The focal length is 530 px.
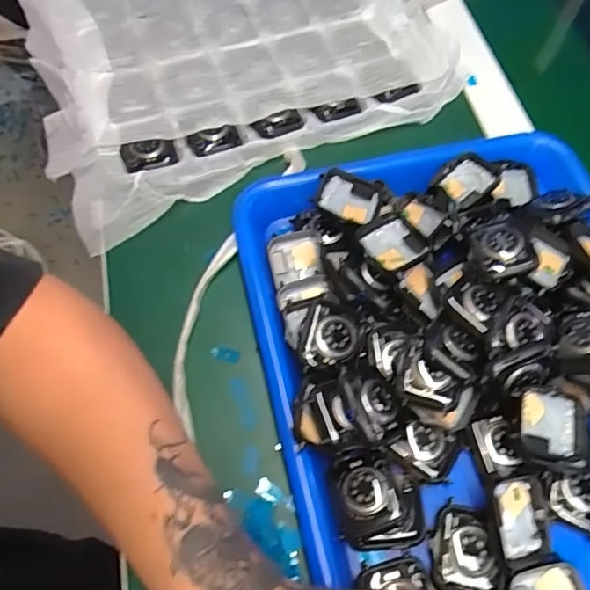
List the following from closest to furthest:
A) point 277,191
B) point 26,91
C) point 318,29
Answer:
1. point 277,191
2. point 318,29
3. point 26,91

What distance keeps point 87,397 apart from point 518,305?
23.7 centimetres

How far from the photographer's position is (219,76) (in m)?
0.426

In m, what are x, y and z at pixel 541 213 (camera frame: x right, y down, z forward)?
(0.165, -0.055, 0.340)

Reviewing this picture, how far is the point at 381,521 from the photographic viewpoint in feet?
0.875

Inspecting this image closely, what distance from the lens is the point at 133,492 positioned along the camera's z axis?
0.749 ft

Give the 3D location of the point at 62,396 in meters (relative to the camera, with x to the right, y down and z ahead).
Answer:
(-0.115, 0.051, 0.275)

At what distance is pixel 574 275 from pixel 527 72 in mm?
971

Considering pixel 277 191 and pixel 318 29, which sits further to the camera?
pixel 318 29

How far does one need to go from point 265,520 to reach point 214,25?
1.291 feet

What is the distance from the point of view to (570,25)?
972mm

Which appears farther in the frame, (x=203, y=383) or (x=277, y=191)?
(x=277, y=191)

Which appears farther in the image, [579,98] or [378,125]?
[579,98]

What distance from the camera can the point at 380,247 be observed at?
13.29 inches

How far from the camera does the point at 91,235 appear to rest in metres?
0.377

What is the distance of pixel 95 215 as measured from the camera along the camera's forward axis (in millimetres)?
382

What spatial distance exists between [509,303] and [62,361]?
0.244 m

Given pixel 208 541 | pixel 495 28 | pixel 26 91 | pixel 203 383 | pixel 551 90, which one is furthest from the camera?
pixel 26 91

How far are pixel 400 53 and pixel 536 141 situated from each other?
14.5 cm

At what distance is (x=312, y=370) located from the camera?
0.978ft

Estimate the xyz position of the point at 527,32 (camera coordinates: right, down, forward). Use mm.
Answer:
(463, -521, 1016)

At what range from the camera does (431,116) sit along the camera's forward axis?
42.1 cm

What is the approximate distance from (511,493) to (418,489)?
50 millimetres
